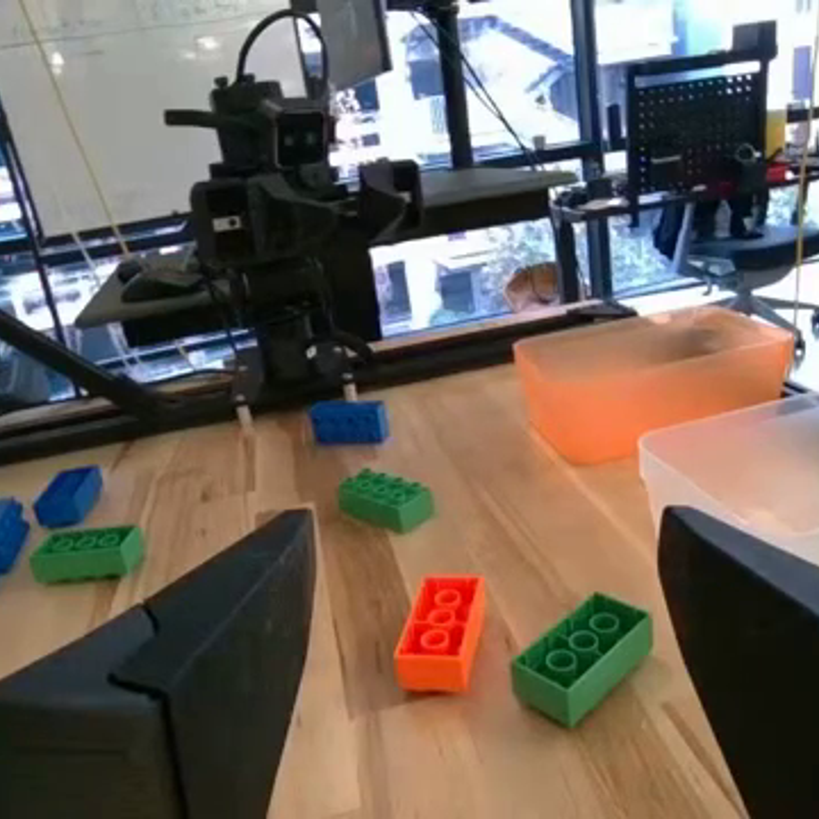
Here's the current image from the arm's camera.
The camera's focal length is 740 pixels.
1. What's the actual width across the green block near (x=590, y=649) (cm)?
~3.8 centimeters
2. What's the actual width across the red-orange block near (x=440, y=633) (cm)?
~3.7 centimeters
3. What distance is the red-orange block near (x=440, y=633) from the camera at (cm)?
~35.1 centimeters
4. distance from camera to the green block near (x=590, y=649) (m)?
~0.325 meters
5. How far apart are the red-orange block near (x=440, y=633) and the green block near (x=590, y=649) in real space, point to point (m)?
~0.071 meters
